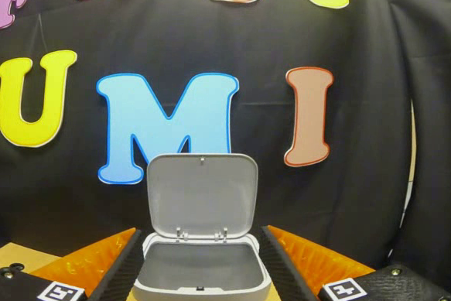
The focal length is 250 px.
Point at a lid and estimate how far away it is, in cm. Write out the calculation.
Location: (201, 183)
Edge pixels: (148, 196), (255, 196)
Apparent size = 255 - 148 = 107 px
Physical size ≈ 18.6 cm
Distance from the camera = focal length · physical size / apparent size = 250 · 18.6 / 107 = 43.5 cm
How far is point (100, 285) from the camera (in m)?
0.08
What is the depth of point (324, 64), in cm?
59.6
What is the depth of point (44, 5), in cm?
59.2
